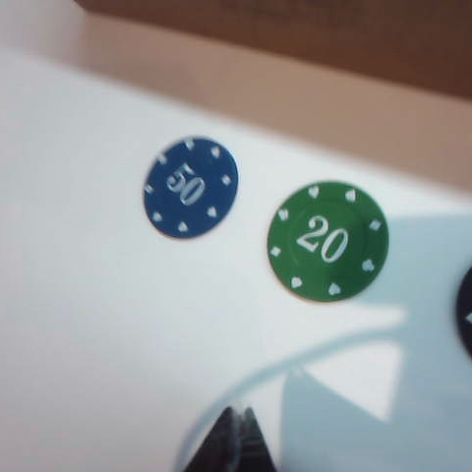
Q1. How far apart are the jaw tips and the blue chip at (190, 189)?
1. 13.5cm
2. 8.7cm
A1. 2

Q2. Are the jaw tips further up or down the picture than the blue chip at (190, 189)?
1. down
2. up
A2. 1

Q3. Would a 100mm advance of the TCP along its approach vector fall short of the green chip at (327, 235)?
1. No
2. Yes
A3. 1

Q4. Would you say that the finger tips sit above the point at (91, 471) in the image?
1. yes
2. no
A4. 1

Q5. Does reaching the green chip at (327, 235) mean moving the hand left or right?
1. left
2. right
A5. 2

